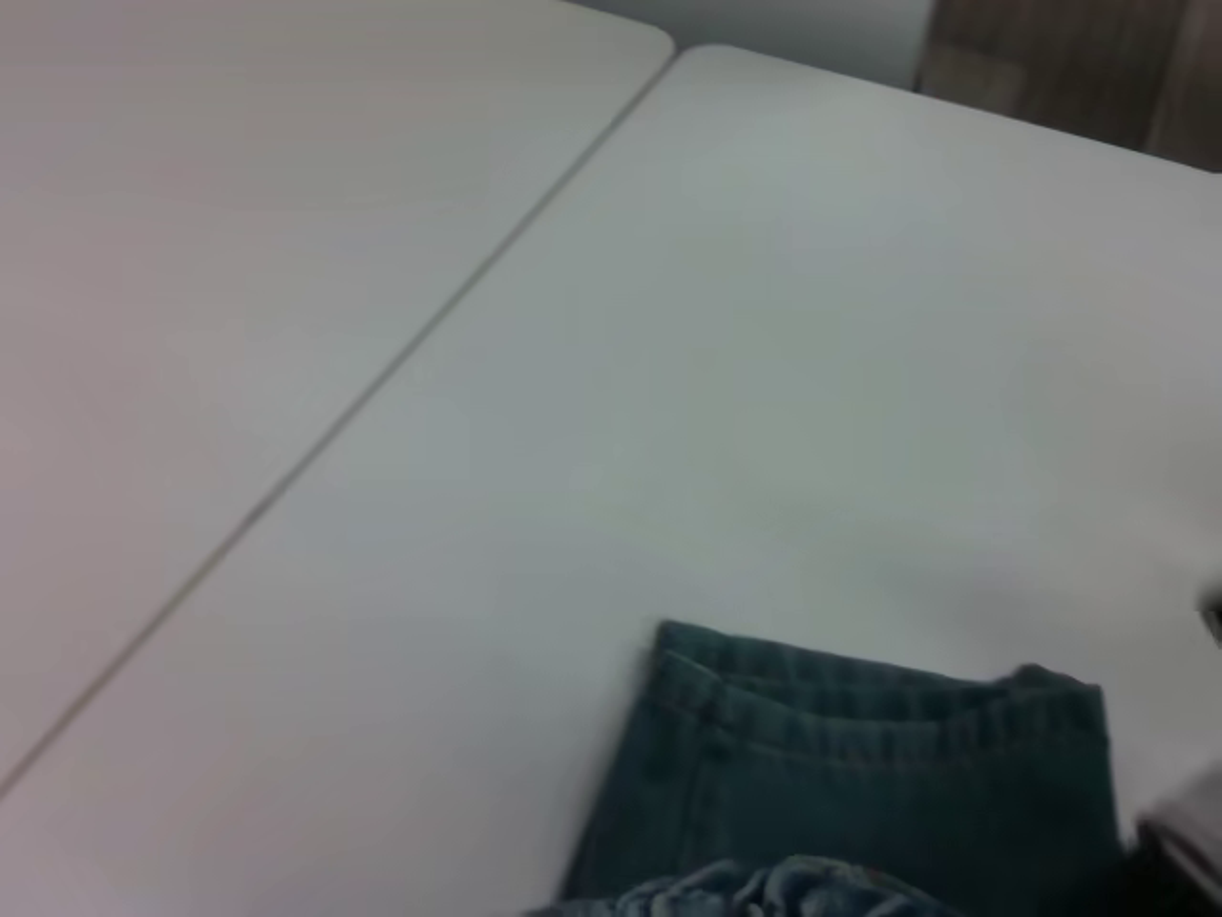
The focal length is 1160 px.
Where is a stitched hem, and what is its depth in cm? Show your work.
Position in the image: (860, 717)
Edge pixels: (653, 700), (1105, 721)
Span in pixels = sqrt((1105 - 653)^2 + (721 - 700)^2) = 452 px
True span ≈ 16.9 cm
Distance = focal length * true span / span in pixels = 1160 * 16.9 / 452 = 43.4 cm
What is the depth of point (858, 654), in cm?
46.4
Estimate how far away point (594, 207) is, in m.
0.655
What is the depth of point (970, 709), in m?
0.440
